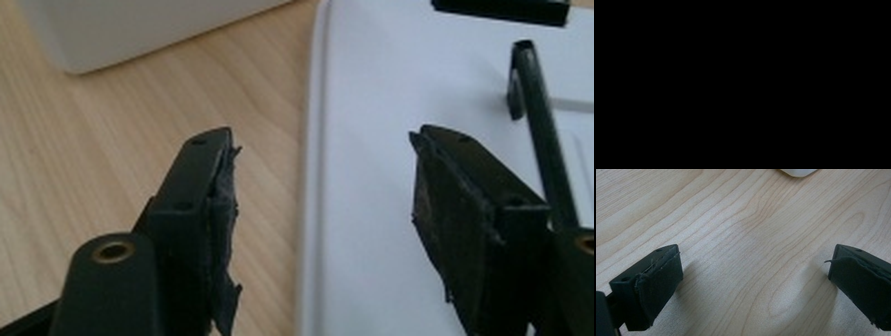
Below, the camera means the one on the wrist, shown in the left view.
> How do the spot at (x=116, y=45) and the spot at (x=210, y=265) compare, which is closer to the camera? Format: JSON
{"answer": "spot at (x=210, y=265)"}
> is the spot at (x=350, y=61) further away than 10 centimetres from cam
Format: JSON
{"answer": true}
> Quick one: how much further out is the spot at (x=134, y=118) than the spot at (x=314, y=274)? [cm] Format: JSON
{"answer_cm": 3.3}
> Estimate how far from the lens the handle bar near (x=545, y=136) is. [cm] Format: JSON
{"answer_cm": 18.9}
